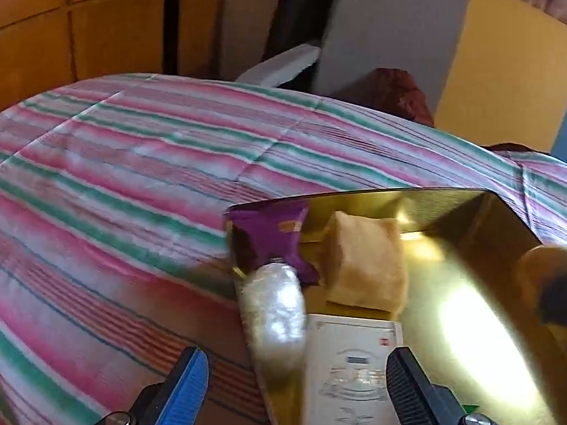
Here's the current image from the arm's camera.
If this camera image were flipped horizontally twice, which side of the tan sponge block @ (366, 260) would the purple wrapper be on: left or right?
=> left
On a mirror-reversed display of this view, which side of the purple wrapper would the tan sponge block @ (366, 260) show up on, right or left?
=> left
